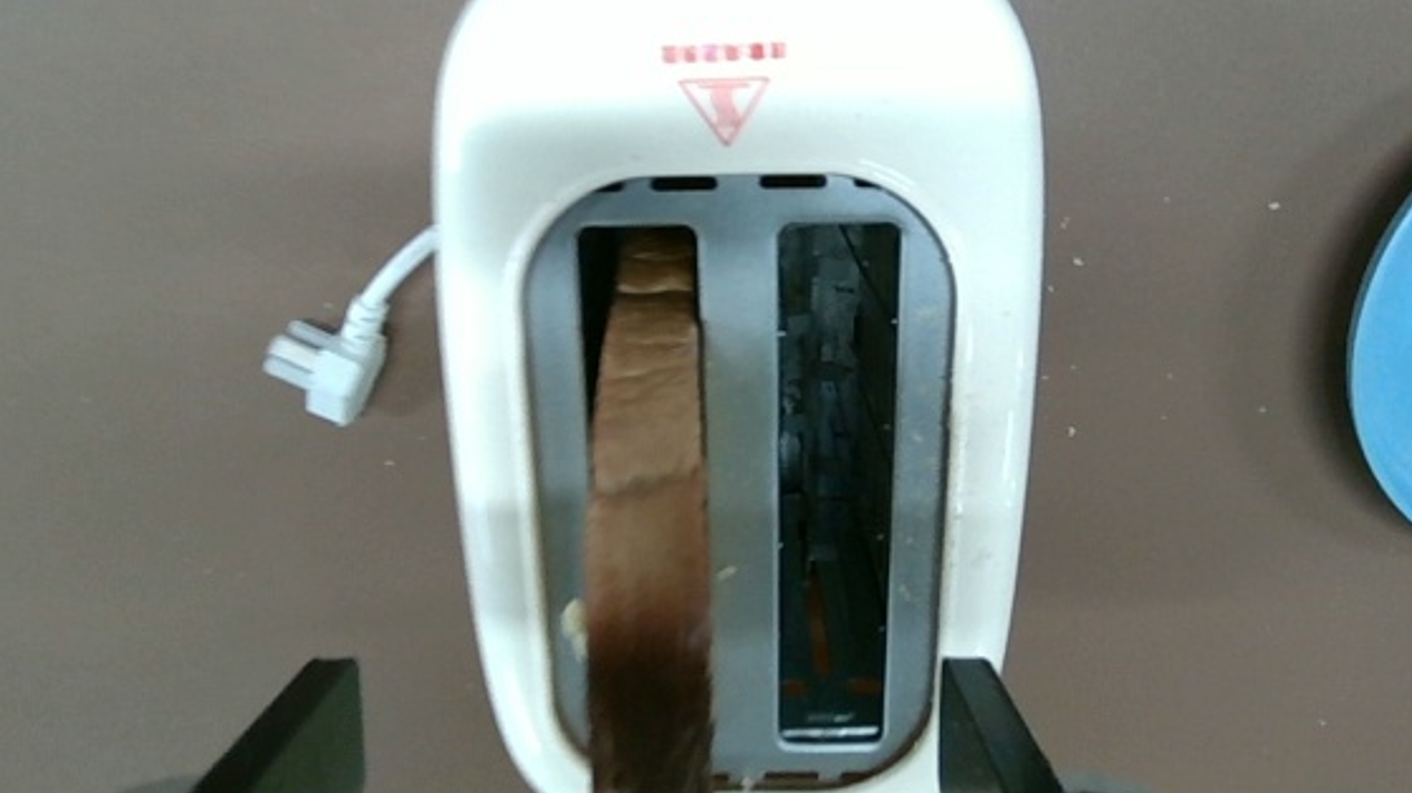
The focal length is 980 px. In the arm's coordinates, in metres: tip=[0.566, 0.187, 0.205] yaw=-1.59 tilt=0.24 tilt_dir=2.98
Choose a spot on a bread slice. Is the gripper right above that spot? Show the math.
Bread slice: at (652, 579)
Spot straight below the gripper: (654, 678)
Error right in the image ≈ 0.003 m
Error up in the image ≈ 0.025 m
Image right, in the arm's axes = (cos(yaw), sin(yaw)) = (cos(-1.59), sin(-1.59)) = (-0.019, -1.000)
Image up, in the arm's axes = (-sin(yaw), cos(yaw)) = (1.000, -0.019)
Move = error right · image right + error up · image up = 0.003 · (-0.019, -1.000) + 0.025 · (1.000, -0.019) = (0.025, -0.003) m
New position = tip + move = (0.566, 0.187) + (0.025, -0.003) = (0.591, 0.184) m
Distance to move = √(0.025² + (-0.003)²) = 0.025 m
Lined up (within 0.02 m)? 0.025 ≥ 0.02, so no
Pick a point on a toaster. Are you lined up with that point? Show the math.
Toaster: at (743, 74)
Spot straight below the gripper: (654, 678)
Error right in the image ≈ 0.016 m
Error up in the image ≈ 0.093 m
Image right, in the arm's axes = (cos(yaw), sin(yaw)) = (cos(-1.59), sin(-1.59)) = (-0.019, -1.000)
Image up, in the arm's axes = (-sin(yaw), cos(yaw)) = (1.000, -0.019)
Move = error right · image right + error up · image up = 0.016 · (-0.019, -1.000) + 0.093 · (1.000, -0.019) = (0.093, -0.018) m
New position = tip + move = (0.566, 0.187) + (0.093, -0.018) = (0.659, 0.169) m
Distance to move = √(0.093² + (-0.018)²) = 0.095 m
Lined up (within 0.02 m)? 0.095 ≥ 0.02, so no
